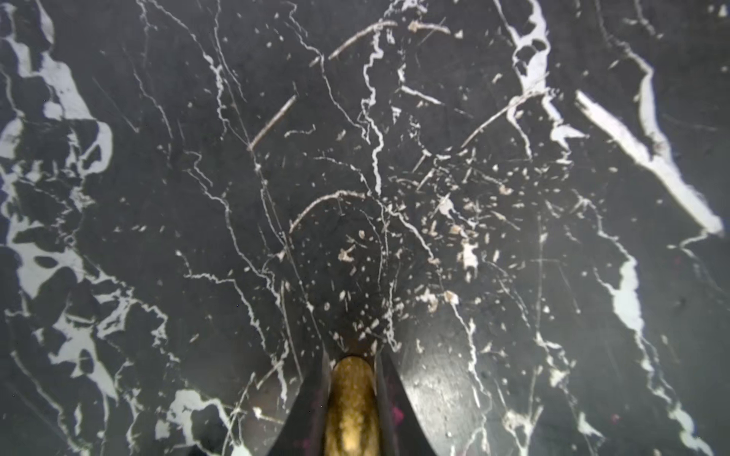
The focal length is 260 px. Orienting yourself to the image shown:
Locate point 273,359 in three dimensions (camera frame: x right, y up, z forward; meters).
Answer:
(-0.034, -0.053, 0.106)

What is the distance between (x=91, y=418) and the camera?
106 mm

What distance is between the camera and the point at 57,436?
4.18 inches

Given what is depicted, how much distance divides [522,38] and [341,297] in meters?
0.125

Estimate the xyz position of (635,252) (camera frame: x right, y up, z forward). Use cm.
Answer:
(11.6, -1.1, 10.6)

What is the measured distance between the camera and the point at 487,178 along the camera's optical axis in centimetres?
10.5

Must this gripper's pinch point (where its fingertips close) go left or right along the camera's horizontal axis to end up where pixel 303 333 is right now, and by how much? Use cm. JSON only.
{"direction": "left", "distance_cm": 2.2}

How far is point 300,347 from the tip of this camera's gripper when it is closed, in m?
0.026

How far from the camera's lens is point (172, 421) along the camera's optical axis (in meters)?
0.106

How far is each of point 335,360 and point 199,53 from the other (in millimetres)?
131

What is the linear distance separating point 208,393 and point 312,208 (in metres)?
0.084

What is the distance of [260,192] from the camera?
0.346 ft

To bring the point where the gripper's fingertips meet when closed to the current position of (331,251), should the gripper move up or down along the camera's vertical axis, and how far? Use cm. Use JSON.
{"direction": "up", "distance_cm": 3.9}

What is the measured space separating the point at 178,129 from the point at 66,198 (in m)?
0.054

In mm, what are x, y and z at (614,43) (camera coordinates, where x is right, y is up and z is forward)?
(107, 69, 105)

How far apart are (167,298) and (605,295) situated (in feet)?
0.599

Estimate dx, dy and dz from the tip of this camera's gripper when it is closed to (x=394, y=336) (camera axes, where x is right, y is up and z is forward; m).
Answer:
(0.015, 0.006, 0.011)

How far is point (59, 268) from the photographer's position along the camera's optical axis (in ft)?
0.346

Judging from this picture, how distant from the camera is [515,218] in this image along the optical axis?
0.346 ft

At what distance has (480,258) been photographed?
10.6cm

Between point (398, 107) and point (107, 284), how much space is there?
139 mm

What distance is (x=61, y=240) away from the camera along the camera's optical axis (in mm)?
105
